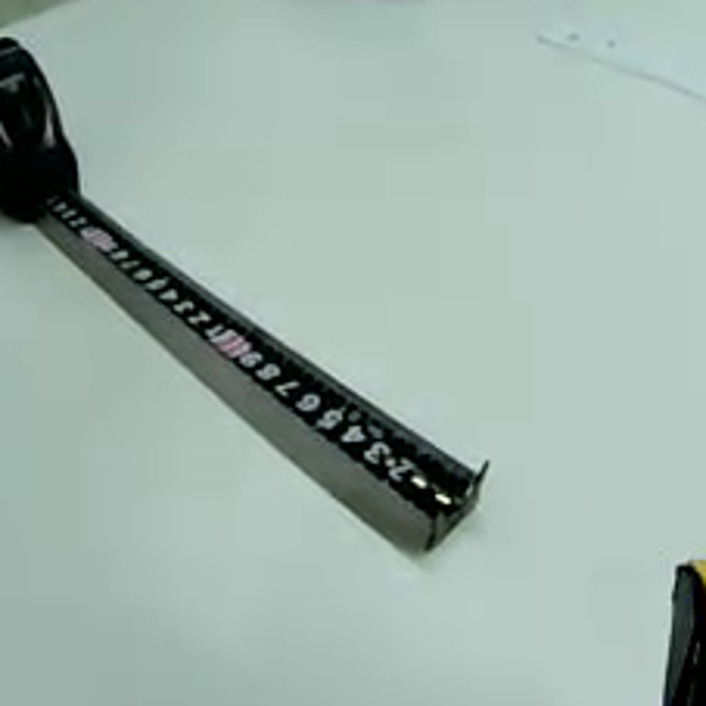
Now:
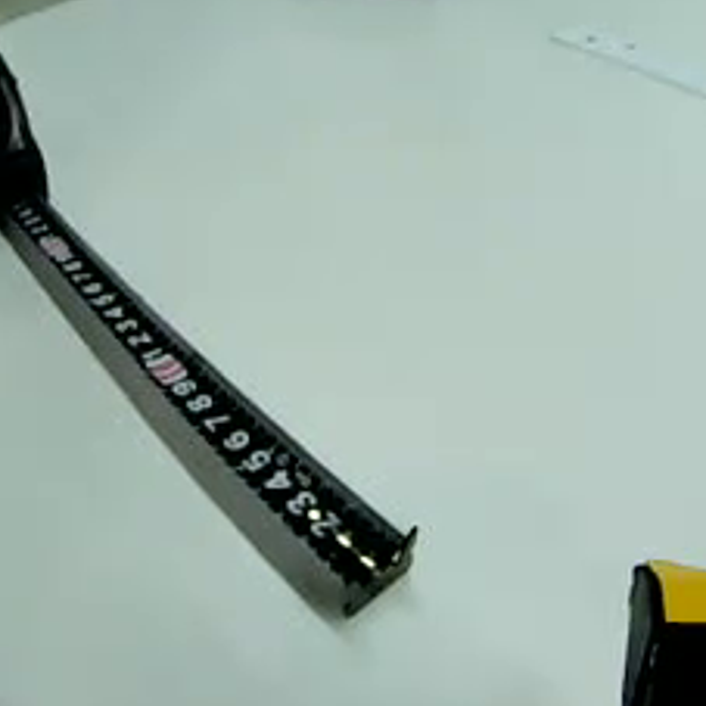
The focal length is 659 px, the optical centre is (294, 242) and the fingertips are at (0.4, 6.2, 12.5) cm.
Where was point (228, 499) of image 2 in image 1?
[304, 454]
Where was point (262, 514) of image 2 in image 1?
[340, 465]
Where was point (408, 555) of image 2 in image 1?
[477, 491]
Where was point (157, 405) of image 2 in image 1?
[224, 377]
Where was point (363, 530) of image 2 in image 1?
[435, 471]
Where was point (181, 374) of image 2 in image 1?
[246, 347]
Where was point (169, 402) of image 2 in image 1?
[239, 373]
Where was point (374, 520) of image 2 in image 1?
[445, 461]
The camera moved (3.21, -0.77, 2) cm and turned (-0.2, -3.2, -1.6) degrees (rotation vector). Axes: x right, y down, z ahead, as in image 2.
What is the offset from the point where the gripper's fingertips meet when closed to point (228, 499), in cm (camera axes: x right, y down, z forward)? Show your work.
Same point in image 1: (304, 454)
Lens distortion: significant, but it mostly cancels in the depth
With the camera's turn undone = (304, 454) rotated by (0.2, 3.2, 1.6) degrees = (335, 453)
Disparity in x = 335 - 228 = 107 px
Pixels from centre = 335 - 294 = 41 px
Depth = (focal length · move right - pixels from centre · move ahead) / disparity = (659 · 3.21 - 41 · 2) / 107 = (2115.39 - 82) / 107 = 2033.39 / 107 = 19.0 cm
Right of the camera ≈ -2.0 cm
Down from the camera ≈ 7.9 cm
Offset = (right, down, depth) - fingertips = (-2.0, 7.9, 19.0) - (0.4, 6.2, 12.5) = (-2.4, 1.7, 6.5) cm
Would the fingertips close on that exact spot? no
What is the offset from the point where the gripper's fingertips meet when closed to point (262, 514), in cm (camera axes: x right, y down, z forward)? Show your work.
Same point in image 1: (340, 465)
Lens distortion: significant, but it mostly cancels in the depth
With the camera's turn undone = (340, 465) rotated by (0.2, 3.2, 1.6) degrees = (371, 465)
Disparity in x = 371 - 262 = 109 px
Pixels from centre = 371 - 294 = 77 px
Depth = (focal length · move right - pixels from centre · move ahead) / disparity = (659 · 3.21 - 77 · 2) / 109 = (2115.39 - 154) / 109 = 1961.39 / 109 = 18.0 cm
Right of the camera ≈ -0.9 cm
Down from the camera ≈ 8.0 cm
Offset = (right, down, depth) - fingertips = (-0.9, 8.0, 18.0) - (0.4, 6.2, 12.5) = (-1.3, 1.8, 5.5) cm
Would the fingertips close on that exact spot? no
